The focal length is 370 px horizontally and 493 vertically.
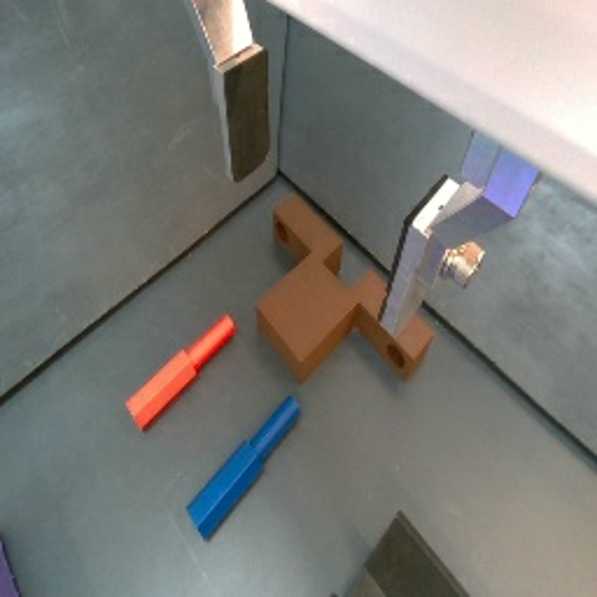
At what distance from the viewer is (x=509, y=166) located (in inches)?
3.56

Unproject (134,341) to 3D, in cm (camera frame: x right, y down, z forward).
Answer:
(-14.7, 2.8, 33.9)

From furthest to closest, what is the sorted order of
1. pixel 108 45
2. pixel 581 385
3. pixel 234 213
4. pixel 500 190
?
pixel 234 213 → pixel 108 45 → pixel 581 385 → pixel 500 190

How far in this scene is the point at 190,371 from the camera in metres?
0.31

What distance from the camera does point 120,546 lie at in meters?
0.26

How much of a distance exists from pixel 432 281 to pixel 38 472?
31.2 cm

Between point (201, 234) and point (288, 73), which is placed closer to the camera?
point (201, 234)

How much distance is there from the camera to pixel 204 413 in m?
0.31

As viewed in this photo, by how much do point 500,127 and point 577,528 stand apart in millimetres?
306

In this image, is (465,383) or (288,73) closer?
(465,383)

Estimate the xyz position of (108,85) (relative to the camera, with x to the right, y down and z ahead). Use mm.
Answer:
(-170, -151, 336)

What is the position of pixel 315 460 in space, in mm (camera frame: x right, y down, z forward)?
(19, 95, 289)

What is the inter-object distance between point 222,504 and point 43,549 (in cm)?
13.1

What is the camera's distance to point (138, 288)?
0.37m

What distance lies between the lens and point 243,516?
0.27 m

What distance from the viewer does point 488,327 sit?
1.062 feet

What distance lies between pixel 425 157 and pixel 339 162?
92 mm

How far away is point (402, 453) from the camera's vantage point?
292 millimetres

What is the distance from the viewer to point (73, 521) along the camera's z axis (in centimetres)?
26.7

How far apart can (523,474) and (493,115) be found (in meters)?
0.29

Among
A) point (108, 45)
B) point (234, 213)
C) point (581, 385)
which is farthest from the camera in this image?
point (234, 213)

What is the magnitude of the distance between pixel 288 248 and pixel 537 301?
0.23 meters

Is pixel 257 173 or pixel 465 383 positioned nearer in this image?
pixel 465 383
